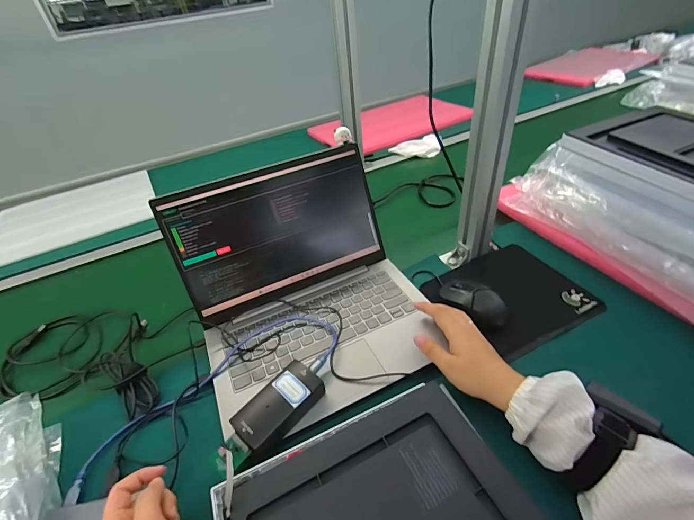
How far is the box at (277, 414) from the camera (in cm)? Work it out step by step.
Opposite edges: (242, 441), (315, 374)
Real size ≈ 11.8 cm
Apparent size = sqrt((315 - 242)^2 + (441 - 374)^2) = 99 px
Focal length ≈ 350 px
Distance = focal length * real size / apparent size = 350 * 11.8 / 99 = 41.7 cm
